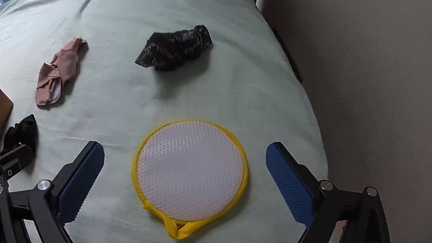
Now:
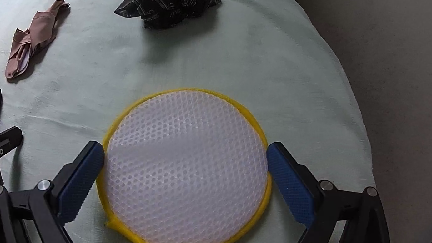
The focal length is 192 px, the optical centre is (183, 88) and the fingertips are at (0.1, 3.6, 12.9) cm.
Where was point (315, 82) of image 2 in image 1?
[281, 108]
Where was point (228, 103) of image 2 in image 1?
[218, 129]
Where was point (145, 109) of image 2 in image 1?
[161, 133]
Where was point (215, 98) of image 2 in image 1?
[210, 125]
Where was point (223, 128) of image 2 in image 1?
[215, 144]
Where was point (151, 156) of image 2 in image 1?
[168, 162]
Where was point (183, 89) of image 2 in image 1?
[187, 119]
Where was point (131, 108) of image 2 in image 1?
[152, 132]
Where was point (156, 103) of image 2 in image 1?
[169, 129]
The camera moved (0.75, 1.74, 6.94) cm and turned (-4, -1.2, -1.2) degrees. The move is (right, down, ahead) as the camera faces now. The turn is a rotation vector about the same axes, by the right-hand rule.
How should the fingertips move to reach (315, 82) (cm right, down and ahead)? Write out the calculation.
Same point in image 1: (281, 108)
Lens distortion: too large to triangulate
Estimated depth: about 14.0 cm
Right of the camera: about 11.6 cm
Down from the camera: about -0.5 cm
Offset = (right, down, depth) - fingertips = (11.6, -0.5, 14.0) - (0.1, 3.6, 12.9) = (11.5, -4.1, 1.1) cm
Between the fingers? no
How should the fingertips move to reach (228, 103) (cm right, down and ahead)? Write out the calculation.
Same point in image 1: (218, 129)
Lens distortion: too large to triangulate
Estimated depth: about 12.5 cm
Right of the camera = (x - centre x) * depth / focal length = (228 - 183) * 12.5 / 192 = 2.9 cm
Down from the camera = (y - centre y) * depth / focal length = (103 - 88) * 12.5 / 192 = 1.0 cm
Offset = (right, down, depth) - fingertips = (2.9, 1.0, 12.5) - (0.1, 3.6, 12.9) = (2.8, -2.6, -0.4) cm
Between the fingers? no
